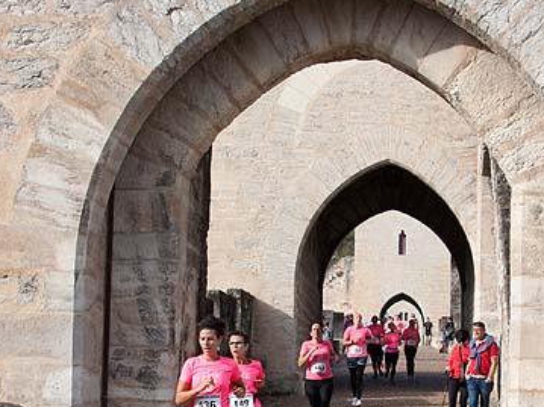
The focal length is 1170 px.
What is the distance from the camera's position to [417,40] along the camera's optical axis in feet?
22.2

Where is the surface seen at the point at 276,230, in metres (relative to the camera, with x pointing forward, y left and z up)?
(16.58, -0.06, -0.39)

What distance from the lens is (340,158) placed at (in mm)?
16599

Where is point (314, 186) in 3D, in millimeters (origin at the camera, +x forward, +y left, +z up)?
(16513, -597, 234)

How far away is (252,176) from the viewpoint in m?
17.1

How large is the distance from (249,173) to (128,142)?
1061 cm

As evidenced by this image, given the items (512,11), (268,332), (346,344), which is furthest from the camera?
(268,332)

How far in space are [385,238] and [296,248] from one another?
29391 mm

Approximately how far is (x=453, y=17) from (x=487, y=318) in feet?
34.2

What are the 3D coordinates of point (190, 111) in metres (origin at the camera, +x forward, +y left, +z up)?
(6.93, 0.48, 0.54)

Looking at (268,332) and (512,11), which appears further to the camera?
(268,332)

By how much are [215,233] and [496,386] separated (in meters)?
5.12

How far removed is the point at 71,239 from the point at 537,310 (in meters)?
2.57

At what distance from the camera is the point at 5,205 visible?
6304mm

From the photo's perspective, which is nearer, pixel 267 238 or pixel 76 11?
pixel 76 11

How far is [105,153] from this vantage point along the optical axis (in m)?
6.29

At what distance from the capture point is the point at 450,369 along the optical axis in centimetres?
1104

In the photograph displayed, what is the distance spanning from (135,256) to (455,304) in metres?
27.5

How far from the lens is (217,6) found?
6229 mm

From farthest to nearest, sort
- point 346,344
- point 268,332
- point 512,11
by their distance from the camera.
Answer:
1. point 268,332
2. point 346,344
3. point 512,11

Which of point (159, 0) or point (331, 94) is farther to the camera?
point (331, 94)

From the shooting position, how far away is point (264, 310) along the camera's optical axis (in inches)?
649

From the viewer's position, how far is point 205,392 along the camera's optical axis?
5.56 meters
